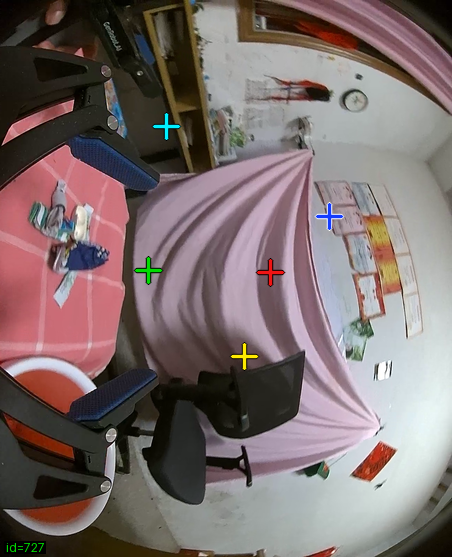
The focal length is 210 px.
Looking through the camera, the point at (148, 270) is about 105 cm away.
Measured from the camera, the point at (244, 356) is 96 cm away.
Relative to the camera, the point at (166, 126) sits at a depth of 109 cm.
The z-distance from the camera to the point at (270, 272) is 106 cm.
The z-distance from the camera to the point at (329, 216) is 116 cm.
